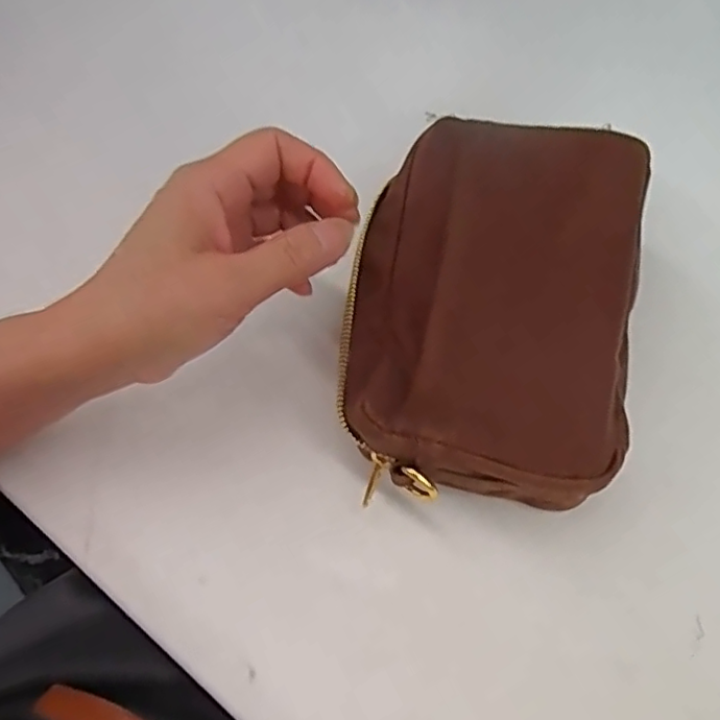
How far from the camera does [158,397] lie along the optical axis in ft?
1.073

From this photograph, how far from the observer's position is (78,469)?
30.7 centimetres

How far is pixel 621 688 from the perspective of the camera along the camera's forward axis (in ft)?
0.885

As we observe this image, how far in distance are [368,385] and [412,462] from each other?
38mm

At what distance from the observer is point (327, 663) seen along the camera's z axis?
28.3 centimetres

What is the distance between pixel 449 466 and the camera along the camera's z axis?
26.9 centimetres

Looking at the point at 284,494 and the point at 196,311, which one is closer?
the point at 196,311

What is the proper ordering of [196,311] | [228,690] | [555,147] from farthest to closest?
[555,147]
[228,690]
[196,311]

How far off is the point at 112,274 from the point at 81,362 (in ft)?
0.120

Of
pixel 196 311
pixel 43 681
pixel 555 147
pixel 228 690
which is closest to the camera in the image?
pixel 196 311

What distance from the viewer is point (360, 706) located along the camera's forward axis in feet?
0.907

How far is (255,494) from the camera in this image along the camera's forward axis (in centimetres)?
30.0

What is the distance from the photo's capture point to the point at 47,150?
21.55 inches

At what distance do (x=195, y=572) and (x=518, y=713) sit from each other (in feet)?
0.492

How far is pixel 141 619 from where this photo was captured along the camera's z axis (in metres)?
0.286

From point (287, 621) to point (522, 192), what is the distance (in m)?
0.223

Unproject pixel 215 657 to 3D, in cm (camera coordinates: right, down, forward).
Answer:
(-6.3, 13.0, 28.2)

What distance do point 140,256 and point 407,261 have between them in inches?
4.87

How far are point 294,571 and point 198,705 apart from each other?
0.650 feet

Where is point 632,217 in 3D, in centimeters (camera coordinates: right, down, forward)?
(12.7, -6.6, 30.2)

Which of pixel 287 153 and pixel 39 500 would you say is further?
pixel 39 500

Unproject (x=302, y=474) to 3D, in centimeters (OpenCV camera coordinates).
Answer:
(-2.7, 5.4, 30.5)

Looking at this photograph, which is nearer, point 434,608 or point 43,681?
point 434,608
